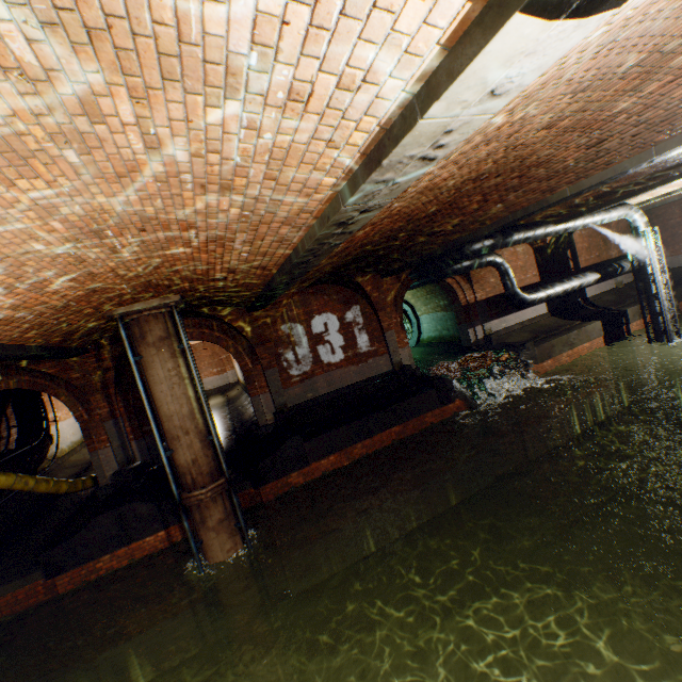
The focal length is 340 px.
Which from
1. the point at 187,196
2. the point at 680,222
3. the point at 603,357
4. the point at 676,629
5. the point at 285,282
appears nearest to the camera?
the point at 187,196

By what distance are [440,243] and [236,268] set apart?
5702 millimetres

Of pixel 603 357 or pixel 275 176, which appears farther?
pixel 603 357

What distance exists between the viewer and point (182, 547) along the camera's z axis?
9.15 meters

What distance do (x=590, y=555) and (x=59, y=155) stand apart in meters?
14.0

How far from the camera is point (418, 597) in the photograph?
32.2 feet

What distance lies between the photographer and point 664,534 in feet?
32.8

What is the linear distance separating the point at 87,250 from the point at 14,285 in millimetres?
1038

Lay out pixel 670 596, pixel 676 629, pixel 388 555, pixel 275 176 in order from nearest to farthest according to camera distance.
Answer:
1. pixel 275 176
2. pixel 676 629
3. pixel 670 596
4. pixel 388 555

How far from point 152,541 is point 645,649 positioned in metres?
11.6

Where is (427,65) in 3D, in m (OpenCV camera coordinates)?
(0.44, -1.41, 1.75)

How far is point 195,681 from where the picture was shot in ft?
28.6

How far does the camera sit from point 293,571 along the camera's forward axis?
10.2 m

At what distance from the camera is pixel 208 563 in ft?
25.5

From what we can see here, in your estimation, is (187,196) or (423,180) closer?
(187,196)

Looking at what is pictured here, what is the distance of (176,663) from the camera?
8992mm

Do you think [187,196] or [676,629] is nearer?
[187,196]

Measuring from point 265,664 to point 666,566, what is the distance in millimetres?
10520

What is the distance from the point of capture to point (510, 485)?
1284 centimetres

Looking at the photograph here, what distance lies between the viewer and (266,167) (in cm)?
262

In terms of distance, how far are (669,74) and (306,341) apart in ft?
35.7

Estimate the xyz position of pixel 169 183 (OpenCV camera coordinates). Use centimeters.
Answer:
(-136, -125, 271)

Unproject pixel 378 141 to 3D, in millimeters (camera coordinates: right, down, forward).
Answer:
(263, -1388, 2369)
